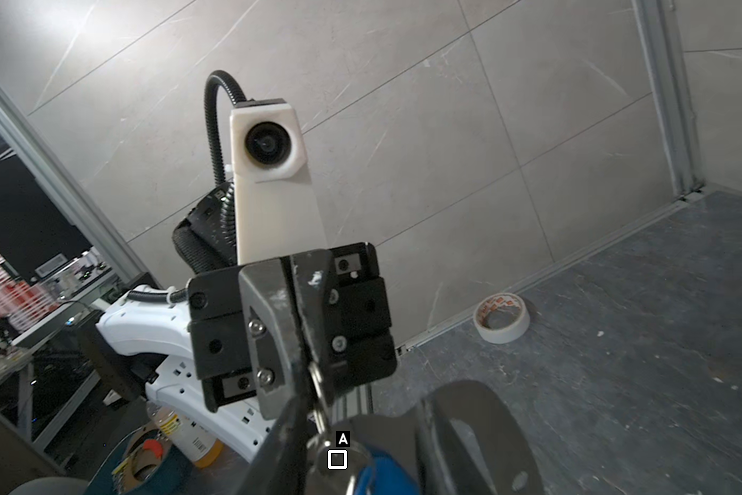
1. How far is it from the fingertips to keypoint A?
2 cm
